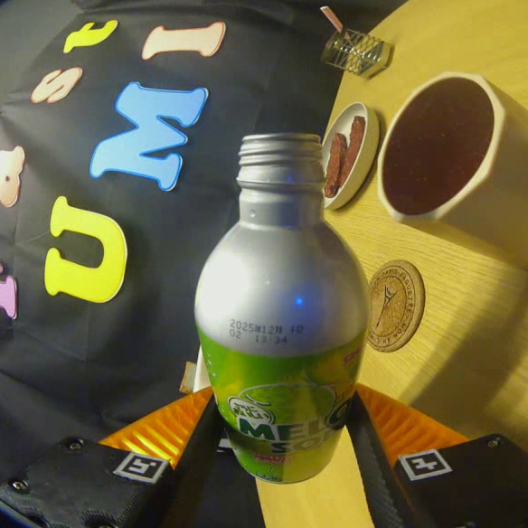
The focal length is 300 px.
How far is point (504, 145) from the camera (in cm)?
7.4
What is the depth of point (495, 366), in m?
0.151
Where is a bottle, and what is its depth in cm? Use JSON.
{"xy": [281, 297], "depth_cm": 8.5}
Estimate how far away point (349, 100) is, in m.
0.539
